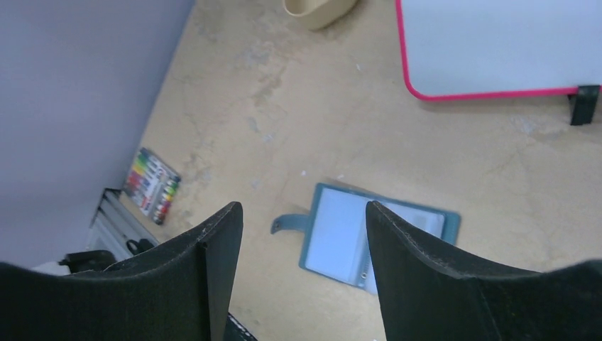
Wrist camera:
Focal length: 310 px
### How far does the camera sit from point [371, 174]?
355mm

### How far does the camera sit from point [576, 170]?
257mm

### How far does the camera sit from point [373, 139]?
360mm

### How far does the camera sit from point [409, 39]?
298mm

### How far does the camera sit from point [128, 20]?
579mm

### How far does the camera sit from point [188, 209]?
521mm

